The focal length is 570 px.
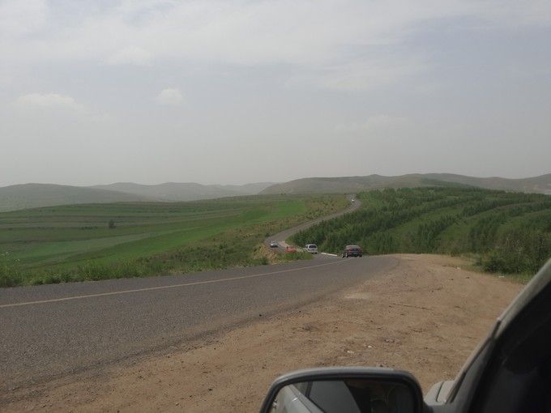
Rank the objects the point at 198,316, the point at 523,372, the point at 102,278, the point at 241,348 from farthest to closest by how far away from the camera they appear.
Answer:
the point at 102,278 → the point at 198,316 → the point at 241,348 → the point at 523,372

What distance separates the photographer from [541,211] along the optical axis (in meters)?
60.7

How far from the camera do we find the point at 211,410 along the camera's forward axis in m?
5.79

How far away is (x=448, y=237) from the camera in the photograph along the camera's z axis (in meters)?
54.4

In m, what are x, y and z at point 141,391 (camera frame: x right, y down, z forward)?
(-1.49, 2.06, 6.32)

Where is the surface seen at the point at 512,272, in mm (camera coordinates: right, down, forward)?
(8818, 2457, 21109)

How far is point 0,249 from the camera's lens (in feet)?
240

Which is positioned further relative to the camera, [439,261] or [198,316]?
[439,261]

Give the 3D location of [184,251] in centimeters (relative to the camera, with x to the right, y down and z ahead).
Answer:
(-984, 485, 6125)

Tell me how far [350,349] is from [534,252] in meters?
16.7

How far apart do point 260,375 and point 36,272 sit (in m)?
16.0

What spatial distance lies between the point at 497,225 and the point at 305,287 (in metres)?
37.3

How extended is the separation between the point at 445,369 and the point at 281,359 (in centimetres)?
215

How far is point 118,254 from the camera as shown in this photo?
64.2 m

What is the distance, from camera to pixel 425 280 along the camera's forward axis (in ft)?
56.8

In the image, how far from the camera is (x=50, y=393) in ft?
20.4

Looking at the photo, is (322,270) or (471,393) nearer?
(471,393)

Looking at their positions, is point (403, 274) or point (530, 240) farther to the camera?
point (530, 240)

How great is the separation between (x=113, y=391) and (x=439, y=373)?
400 centimetres

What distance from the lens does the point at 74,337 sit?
8.78 meters

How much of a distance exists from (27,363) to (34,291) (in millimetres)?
7077

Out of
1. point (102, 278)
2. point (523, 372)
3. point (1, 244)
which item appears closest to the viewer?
point (523, 372)

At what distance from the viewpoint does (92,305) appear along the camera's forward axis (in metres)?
11.7
